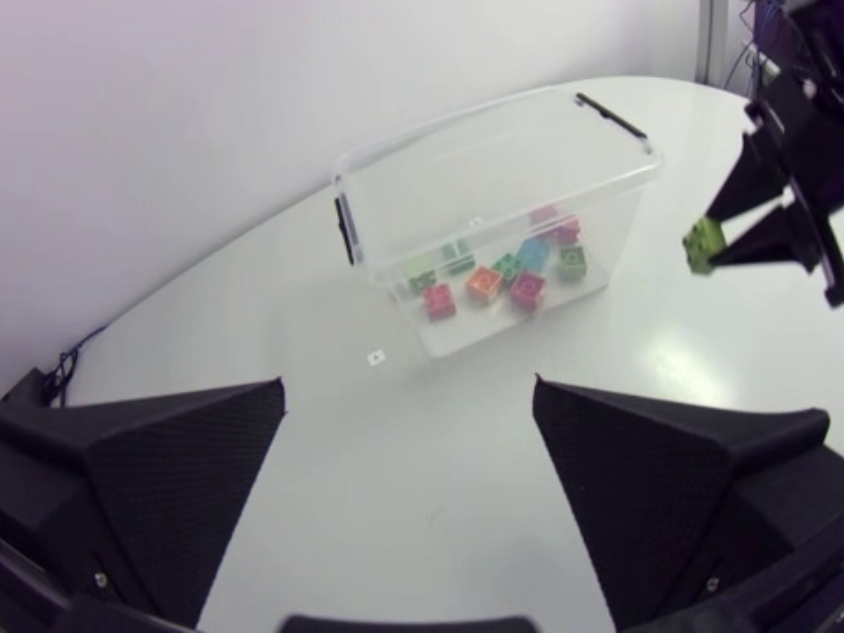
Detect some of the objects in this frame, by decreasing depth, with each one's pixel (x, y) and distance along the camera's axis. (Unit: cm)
clear plastic box: [417, 211], 45.2 cm
red block: [526, 292], 38.3 cm
red block: [440, 303], 35.1 cm
orange block: [484, 283], 35.0 cm
blue block: [533, 254], 33.7 cm
red block: [568, 231], 32.6 cm

